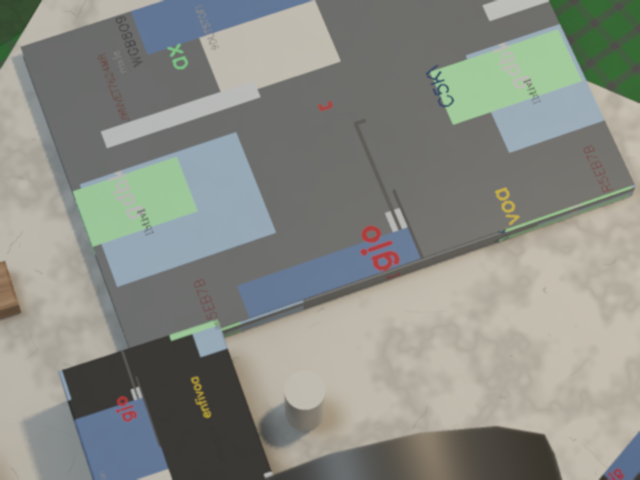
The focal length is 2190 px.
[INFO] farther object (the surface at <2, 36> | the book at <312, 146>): the surface at <2, 36>
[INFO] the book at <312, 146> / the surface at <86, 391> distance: 6 in
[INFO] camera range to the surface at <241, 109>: 39 in
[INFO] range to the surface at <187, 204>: 38 in
